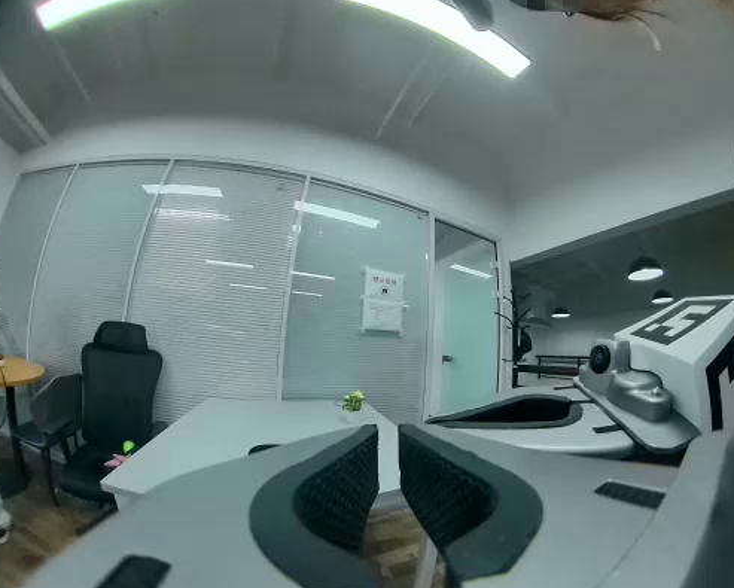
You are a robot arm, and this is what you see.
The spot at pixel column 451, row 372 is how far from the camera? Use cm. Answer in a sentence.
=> The spot at pixel column 451, row 372 is at a depth of 173.1 cm.
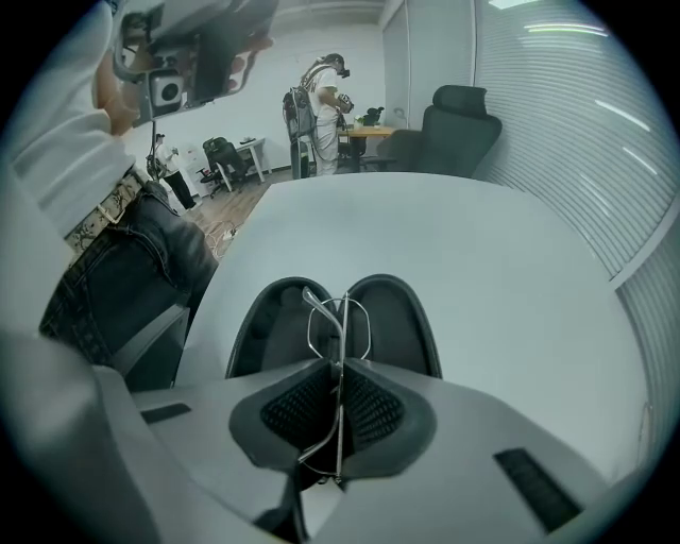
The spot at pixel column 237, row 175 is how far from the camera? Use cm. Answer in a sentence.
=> The spot at pixel column 237, row 175 is at a depth of 201.2 cm.
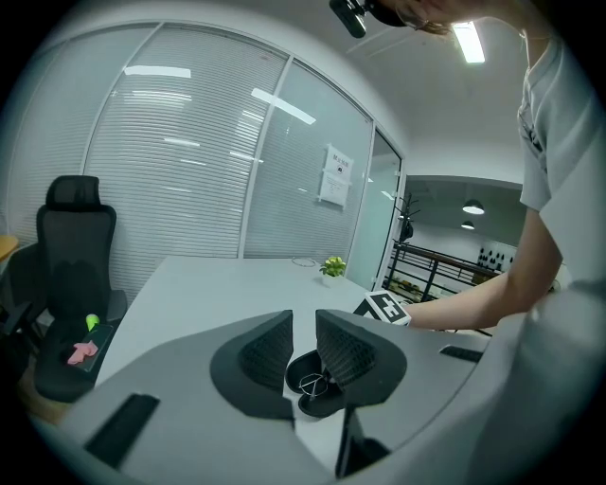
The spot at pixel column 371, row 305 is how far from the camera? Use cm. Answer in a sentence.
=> The spot at pixel column 371, row 305 is at a depth of 18.3 cm.
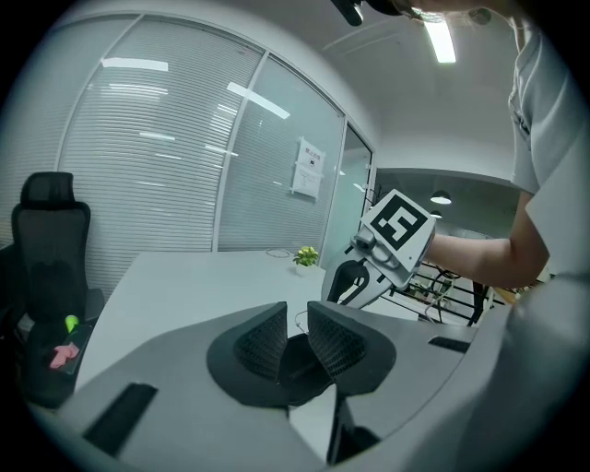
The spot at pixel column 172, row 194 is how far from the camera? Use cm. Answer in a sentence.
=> The spot at pixel column 172, row 194 is at a depth of 58.4 cm.
